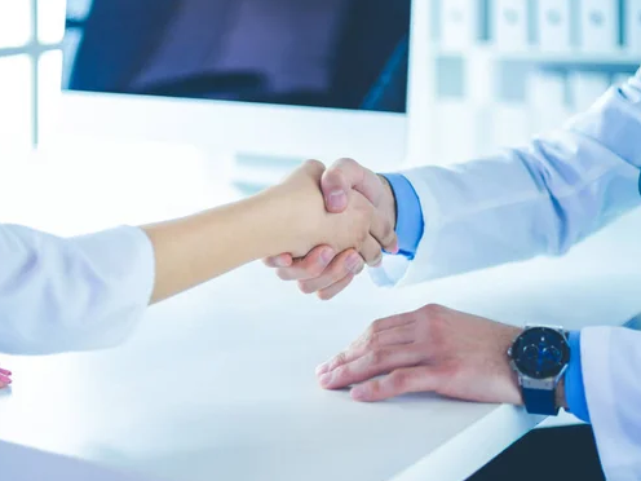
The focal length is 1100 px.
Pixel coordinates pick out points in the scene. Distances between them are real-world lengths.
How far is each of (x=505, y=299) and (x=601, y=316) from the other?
12 centimetres

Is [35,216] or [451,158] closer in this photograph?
[35,216]

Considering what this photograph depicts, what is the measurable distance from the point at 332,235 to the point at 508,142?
66 cm

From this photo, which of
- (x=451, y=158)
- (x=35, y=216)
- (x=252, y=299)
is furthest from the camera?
(x=451, y=158)

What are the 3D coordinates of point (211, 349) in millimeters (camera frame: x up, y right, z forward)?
(-105, -105, 1047)

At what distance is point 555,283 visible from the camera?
4.50 ft

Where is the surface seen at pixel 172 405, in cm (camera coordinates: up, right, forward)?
(-13, -12, 89)

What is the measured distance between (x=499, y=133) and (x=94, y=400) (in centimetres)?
112

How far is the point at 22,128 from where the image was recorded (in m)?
2.62

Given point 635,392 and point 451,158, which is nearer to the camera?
point 635,392

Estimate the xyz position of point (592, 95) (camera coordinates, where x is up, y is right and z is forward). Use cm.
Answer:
(25, 46, 187)

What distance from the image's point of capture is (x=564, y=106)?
189cm

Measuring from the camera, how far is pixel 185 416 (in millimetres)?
863

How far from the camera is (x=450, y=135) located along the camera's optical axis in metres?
1.94

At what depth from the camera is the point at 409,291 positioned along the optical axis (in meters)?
1.32

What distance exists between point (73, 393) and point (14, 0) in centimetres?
181

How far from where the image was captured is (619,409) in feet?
3.07

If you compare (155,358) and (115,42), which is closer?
(155,358)

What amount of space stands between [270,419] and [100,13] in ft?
3.56

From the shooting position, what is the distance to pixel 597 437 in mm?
939

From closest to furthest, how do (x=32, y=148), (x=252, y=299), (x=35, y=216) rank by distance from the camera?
(x=252, y=299)
(x=35, y=216)
(x=32, y=148)

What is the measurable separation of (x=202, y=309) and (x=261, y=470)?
474mm

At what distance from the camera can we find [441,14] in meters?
2.01
